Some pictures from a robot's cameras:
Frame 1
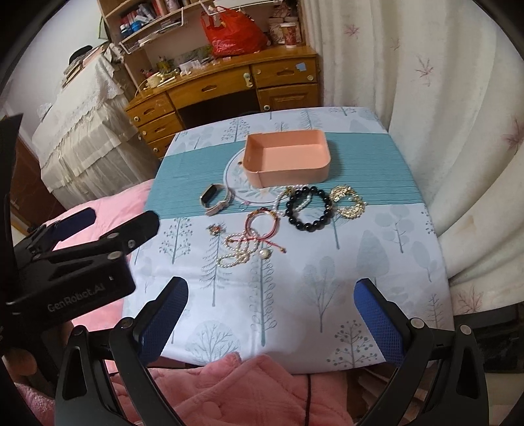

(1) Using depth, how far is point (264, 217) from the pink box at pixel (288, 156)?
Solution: about 0.184 meters
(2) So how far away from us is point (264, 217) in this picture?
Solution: about 0.409 meters
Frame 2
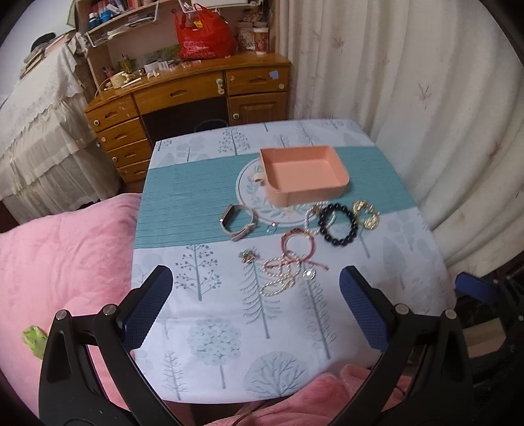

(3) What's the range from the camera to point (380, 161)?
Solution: about 0.526 meters
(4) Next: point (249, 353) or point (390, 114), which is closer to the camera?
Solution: point (249, 353)
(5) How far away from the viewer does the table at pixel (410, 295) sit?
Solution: about 0.301 meters
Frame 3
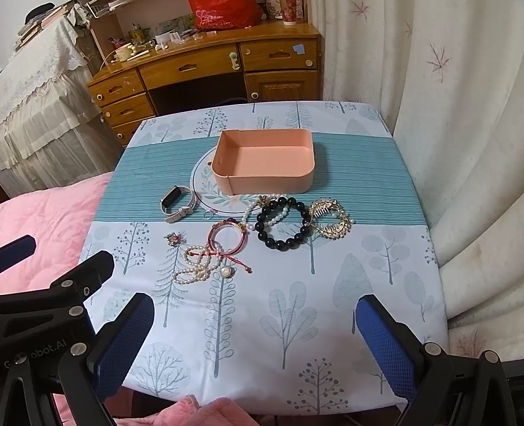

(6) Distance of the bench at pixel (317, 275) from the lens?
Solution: about 0.362 meters
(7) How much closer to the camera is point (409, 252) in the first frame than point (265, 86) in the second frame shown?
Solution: 0.705 meters
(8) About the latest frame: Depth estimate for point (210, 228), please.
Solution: about 0.430 meters
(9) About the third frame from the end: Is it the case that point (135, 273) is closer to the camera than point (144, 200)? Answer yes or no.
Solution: yes
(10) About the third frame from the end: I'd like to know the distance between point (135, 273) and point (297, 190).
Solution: about 0.426 meters
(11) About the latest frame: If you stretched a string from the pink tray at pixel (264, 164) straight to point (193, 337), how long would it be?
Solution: about 0.357 meters
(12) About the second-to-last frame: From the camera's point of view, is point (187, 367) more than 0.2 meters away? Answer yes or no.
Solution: yes
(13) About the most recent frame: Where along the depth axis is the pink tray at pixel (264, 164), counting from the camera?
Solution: about 0.505 meters
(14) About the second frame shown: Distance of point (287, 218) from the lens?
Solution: about 0.421 meters
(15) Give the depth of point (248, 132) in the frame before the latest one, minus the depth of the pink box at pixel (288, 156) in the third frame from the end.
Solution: 0.118 meters
